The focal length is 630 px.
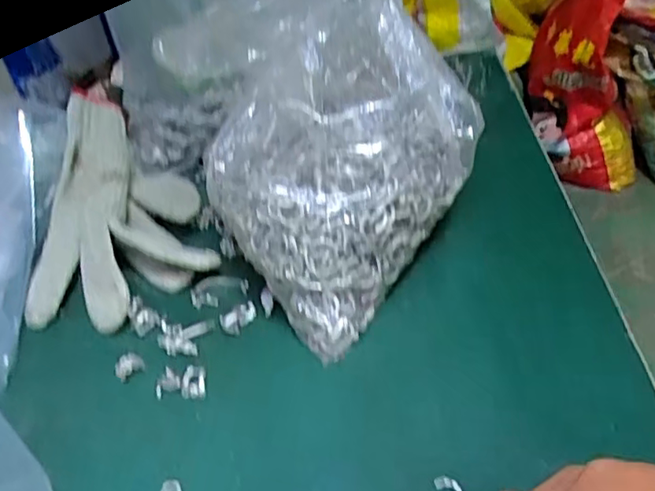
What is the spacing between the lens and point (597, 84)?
153.1 cm

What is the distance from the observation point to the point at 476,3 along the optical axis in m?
1.37

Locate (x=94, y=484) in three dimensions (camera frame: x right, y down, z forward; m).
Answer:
(-0.114, 0.116, 0.304)

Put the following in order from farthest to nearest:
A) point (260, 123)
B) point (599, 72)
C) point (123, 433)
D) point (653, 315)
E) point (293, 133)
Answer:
point (599, 72) → point (653, 315) → point (260, 123) → point (293, 133) → point (123, 433)

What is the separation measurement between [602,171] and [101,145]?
1.48 metres

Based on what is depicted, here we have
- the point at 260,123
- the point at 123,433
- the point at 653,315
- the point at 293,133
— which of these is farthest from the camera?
the point at 653,315

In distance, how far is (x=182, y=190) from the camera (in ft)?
1.46

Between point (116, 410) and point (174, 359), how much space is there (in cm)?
4.1

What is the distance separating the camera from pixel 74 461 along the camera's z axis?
313 mm

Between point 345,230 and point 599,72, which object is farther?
point 599,72

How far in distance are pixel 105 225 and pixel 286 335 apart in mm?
142

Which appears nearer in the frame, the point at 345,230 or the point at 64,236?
the point at 345,230

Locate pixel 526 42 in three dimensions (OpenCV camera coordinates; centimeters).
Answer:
(53.8, -55.1, 169.2)

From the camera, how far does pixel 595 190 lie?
163.6cm

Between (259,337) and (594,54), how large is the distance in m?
1.34

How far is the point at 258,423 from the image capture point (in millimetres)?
324

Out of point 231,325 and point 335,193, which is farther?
point 231,325

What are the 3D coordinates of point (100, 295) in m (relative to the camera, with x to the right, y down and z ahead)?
(-0.142, 0.031, 0.390)

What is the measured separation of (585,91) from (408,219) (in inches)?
53.05

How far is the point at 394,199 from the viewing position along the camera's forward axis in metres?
0.34

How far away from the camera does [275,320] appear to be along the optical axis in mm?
377

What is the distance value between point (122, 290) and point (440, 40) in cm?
117.8

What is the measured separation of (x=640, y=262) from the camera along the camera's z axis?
1.44 metres
